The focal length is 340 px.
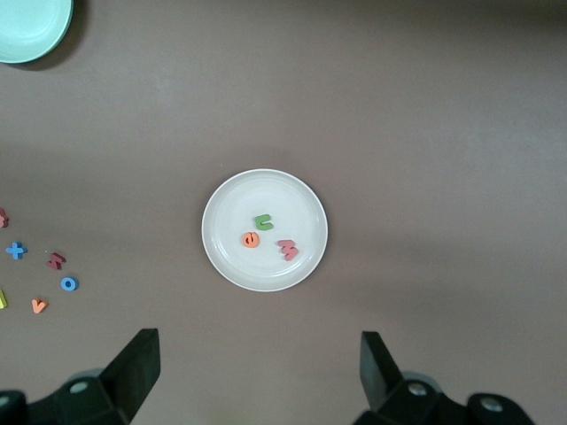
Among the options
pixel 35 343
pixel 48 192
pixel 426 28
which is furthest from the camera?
pixel 35 343

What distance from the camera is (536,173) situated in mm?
533

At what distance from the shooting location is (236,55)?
20.55 inches

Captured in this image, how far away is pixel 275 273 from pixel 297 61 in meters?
0.34

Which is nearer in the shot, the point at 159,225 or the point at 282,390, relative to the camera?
the point at 159,225

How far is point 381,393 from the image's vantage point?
0.12 metres

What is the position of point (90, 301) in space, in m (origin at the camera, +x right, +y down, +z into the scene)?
(-0.344, 0.155, 0.600)

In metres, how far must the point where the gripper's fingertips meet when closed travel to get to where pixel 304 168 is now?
0.41

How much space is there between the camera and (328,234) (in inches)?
22.09

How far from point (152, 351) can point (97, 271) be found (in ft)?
1.72

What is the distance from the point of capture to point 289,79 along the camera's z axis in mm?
525

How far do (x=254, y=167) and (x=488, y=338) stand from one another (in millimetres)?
489

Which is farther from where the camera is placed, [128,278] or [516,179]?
[128,278]

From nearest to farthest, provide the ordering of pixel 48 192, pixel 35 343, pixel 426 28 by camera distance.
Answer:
pixel 426 28 → pixel 48 192 → pixel 35 343

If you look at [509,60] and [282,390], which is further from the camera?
[282,390]

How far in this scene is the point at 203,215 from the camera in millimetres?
566

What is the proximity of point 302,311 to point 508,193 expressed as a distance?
38.4 centimetres

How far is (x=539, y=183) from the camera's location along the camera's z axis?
0.54m

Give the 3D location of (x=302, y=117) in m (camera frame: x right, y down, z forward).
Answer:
(0.026, -0.150, 0.533)

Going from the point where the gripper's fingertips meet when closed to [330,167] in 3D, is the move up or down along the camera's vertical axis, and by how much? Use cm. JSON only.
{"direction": "up", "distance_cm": 13.3}

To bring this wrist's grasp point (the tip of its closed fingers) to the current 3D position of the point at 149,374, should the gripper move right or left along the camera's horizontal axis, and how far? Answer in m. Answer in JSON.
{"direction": "left", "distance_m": 0.045}

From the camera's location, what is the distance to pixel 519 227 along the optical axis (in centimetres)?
54.7

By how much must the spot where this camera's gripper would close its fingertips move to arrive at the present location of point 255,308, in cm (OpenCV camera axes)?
(-4.1, 10.3, 42.4)

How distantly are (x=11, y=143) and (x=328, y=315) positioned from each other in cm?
59.9

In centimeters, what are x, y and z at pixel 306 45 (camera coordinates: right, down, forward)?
(3.1, -25.5, 51.6)

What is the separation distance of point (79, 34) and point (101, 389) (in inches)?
23.58

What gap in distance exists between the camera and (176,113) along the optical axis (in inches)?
21.27
